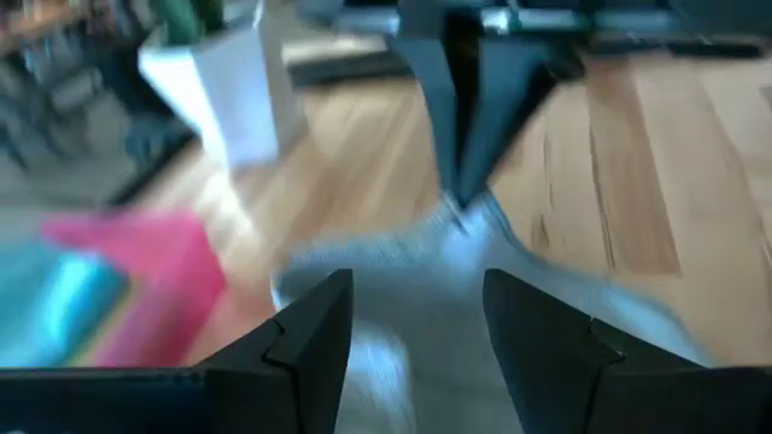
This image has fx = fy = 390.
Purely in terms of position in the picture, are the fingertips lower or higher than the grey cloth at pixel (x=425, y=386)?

higher

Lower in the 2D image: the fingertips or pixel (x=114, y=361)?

pixel (x=114, y=361)

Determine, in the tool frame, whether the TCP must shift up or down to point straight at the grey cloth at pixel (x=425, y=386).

down

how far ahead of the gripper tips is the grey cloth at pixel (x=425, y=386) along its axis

0.077 m

